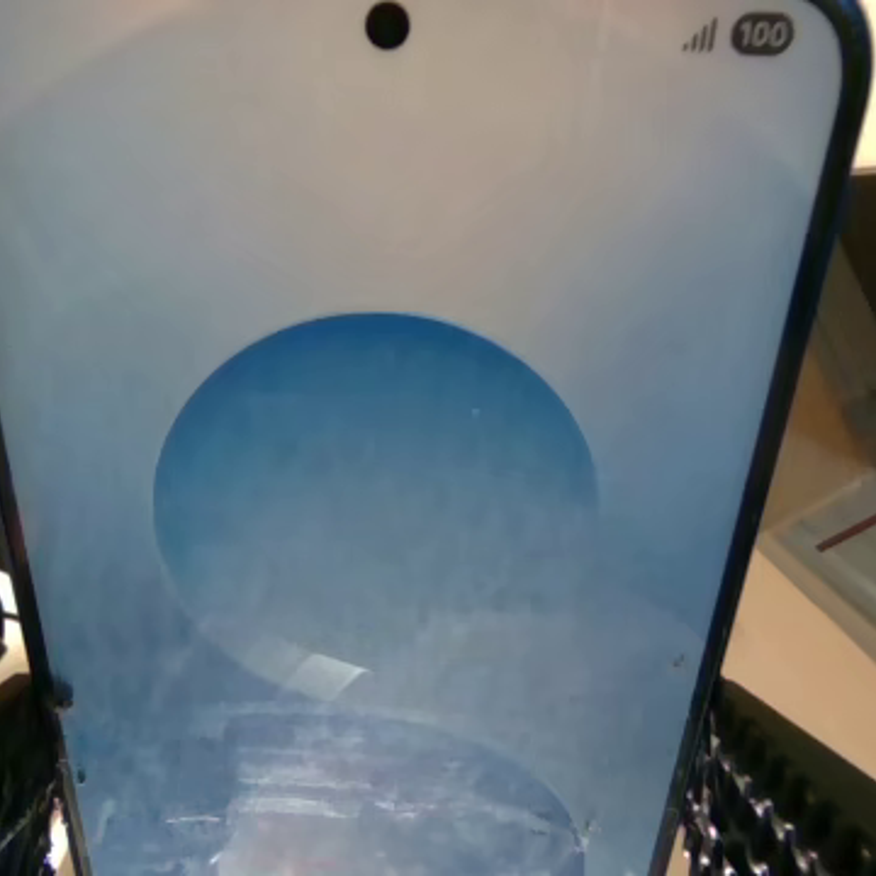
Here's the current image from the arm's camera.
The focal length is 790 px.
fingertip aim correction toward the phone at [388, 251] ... Right by 2 millimetres; up by 56 millimetres.
